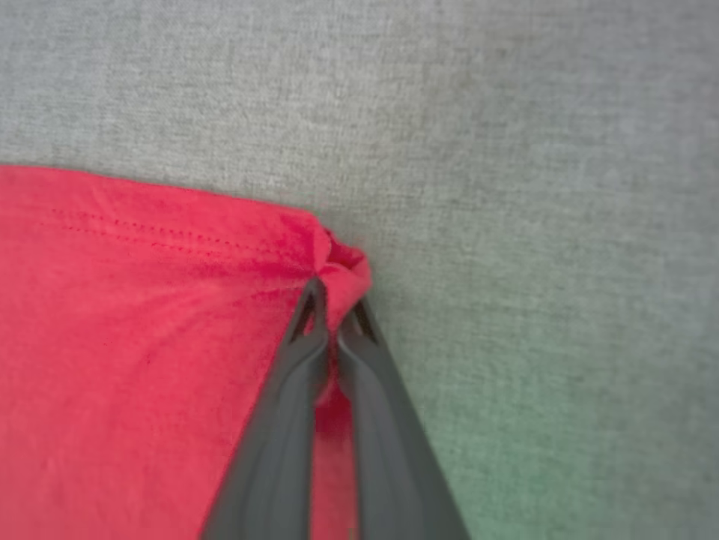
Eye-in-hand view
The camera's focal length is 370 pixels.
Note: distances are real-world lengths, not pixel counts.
distance from the point at [180, 278] to the point at [0, 313] is roughly 6.6 centimeters
The distance between the lens and the point at [3, 136] is 10.4 centimeters.
The distance from the point at [406, 174] to the point at [513, 80] is 3.5 centimeters.
The depth of the point at [24, 389] is 10.5 centimeters.
From the viewpoint of this photo, the point at [202, 354] is 10.2 centimeters away.
The picture puts the point at [406, 174] at a depth of 9.6 centimeters.
The straight-line distance between the point at [24, 389] and the point at [202, 354] is 6.3 centimeters.
In this image, the depth of the point at [0, 313] is roughly 10.6 centimeters.
